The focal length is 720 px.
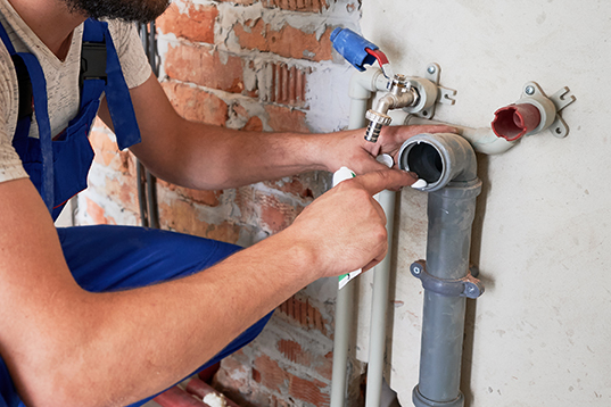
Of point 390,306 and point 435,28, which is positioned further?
point 390,306

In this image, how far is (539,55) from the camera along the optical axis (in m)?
0.93

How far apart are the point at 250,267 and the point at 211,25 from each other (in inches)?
23.1

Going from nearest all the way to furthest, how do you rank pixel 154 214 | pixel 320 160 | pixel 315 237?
pixel 315 237 < pixel 320 160 < pixel 154 214

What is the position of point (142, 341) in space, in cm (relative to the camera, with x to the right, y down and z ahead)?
(-18, 15, 78)

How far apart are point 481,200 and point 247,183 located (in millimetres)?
385

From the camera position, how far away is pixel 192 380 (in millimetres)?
1515

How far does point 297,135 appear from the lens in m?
1.13

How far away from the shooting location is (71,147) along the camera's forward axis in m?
1.07

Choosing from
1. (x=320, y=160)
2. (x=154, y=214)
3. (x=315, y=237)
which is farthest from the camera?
(x=154, y=214)

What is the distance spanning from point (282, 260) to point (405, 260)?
328 millimetres

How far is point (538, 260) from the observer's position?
1.01 meters

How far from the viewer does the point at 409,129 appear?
1.03 meters

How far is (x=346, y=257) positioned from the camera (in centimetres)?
91

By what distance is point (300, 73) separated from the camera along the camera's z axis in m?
1.18

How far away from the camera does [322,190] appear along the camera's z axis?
1.21 meters

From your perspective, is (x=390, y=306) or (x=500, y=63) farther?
(x=390, y=306)

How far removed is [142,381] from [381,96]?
1.57 ft

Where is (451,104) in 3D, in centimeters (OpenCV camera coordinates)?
(20, -14, 103)

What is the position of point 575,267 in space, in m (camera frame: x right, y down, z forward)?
(0.34, 0.08, 0.98)

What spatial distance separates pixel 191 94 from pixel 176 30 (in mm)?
128

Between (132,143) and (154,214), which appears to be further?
(154,214)

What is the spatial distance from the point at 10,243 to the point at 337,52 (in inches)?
23.0
